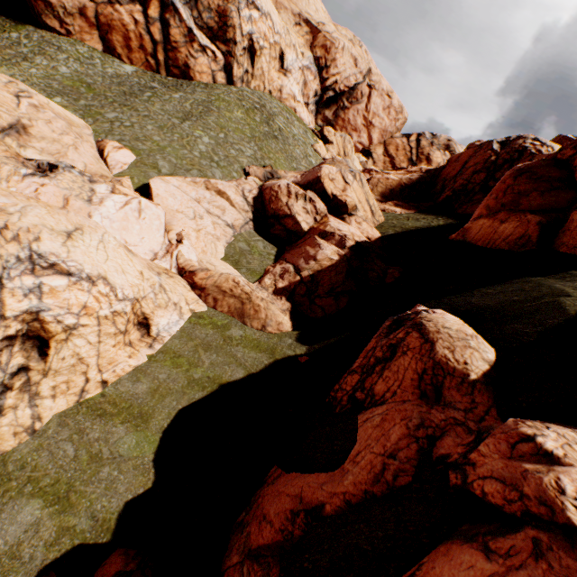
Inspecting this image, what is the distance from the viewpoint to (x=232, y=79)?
4181 centimetres

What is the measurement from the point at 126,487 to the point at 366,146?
238 feet

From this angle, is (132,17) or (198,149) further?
(132,17)

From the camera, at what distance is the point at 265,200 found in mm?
26250

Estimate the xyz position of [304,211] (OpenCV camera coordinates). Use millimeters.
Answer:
(1391, -6797, 25438)

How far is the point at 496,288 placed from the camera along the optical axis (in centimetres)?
1352

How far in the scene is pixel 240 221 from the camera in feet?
82.1

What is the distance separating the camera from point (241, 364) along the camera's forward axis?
1480 centimetres

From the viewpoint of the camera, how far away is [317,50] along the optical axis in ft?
178

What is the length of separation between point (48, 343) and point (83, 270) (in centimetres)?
280

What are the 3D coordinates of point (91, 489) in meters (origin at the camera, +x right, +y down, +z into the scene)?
(-6.57, 6.72, 9.62)

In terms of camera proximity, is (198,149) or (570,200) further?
(198,149)

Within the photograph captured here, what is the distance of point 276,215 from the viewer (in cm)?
2530

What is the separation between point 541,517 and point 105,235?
51.8 feet

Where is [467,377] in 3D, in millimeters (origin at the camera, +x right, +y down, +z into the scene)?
(4817, 2390, 7766)

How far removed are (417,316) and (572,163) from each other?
17299 mm

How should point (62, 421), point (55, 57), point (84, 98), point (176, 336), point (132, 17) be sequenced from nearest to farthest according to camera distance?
point (62, 421) → point (176, 336) → point (84, 98) → point (55, 57) → point (132, 17)

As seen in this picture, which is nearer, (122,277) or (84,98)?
(122,277)

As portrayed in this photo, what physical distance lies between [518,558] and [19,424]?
13.9 metres

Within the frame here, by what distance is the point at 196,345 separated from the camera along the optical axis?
1510 centimetres

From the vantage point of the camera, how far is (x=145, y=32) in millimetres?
35406

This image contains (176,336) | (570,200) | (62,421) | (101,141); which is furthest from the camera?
(101,141)

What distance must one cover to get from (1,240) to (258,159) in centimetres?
2876
